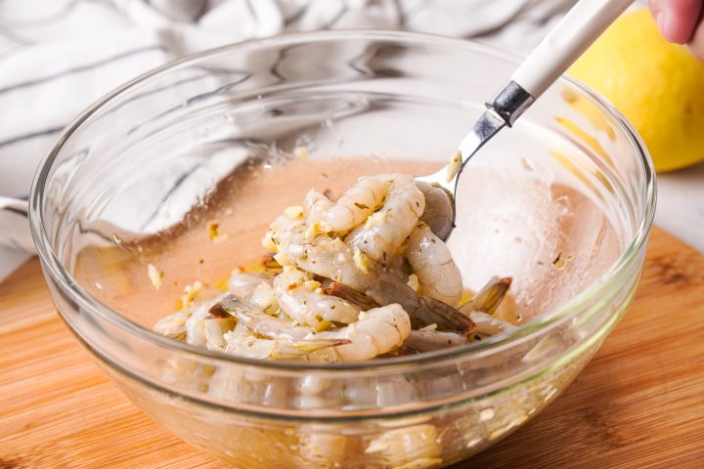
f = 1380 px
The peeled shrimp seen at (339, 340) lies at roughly 17.6 inches from the camera.
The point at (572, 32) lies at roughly 20.0 inches from the camera.
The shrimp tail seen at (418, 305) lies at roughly 19.3 inches from the camera.
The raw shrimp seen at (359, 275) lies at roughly 19.2 inches from the camera.
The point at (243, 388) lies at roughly 16.7 inches from the camera.
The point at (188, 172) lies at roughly 24.0 inches from the camera.
